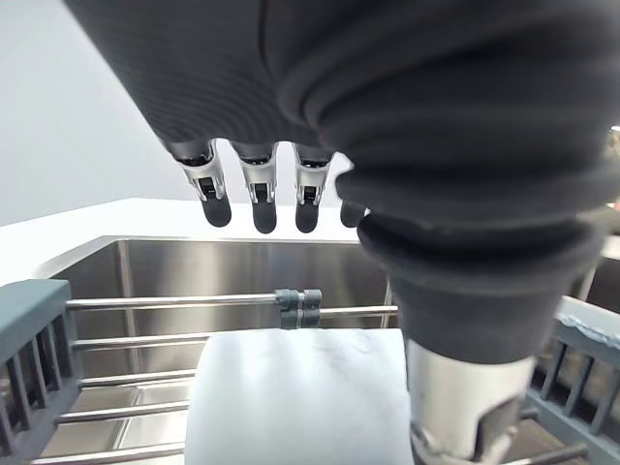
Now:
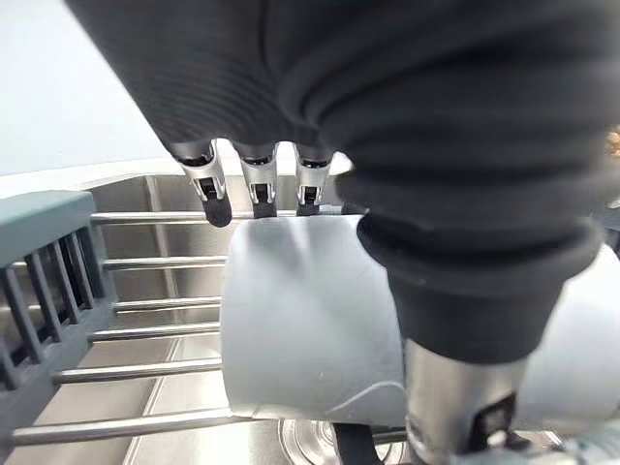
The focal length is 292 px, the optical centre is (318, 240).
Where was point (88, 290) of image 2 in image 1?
[57, 372]
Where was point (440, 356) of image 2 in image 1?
on the gripper
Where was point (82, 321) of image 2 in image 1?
[50, 404]
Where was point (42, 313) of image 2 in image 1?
[17, 401]
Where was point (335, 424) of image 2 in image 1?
out of view
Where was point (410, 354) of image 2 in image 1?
on the gripper
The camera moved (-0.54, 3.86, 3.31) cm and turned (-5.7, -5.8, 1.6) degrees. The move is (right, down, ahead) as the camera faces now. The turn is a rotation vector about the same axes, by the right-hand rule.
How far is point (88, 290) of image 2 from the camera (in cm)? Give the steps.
Same point in image 1: (57, 372)
Lens distortion: small
Corrected for the turn = (57, 372) rotated by (5.7, 5.8, -1.6) degrees = (117, 336)
Shift in y = 336 - 290 = 46 px
Pixels from centre = 336 - 240 = 96 px
Depth = (focal length × move down - pixels from centre × move ahead) / shift = (292 × 3.86 - 96 × 3.31) / 46 = (1127.12 - 317.76) / 46 = 809.36 / 46 = 17.6 cm
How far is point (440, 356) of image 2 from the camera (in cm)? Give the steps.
Same point in image 1: it moves with the camera, so can't triangulate
Depth ≈ 6.7 cm
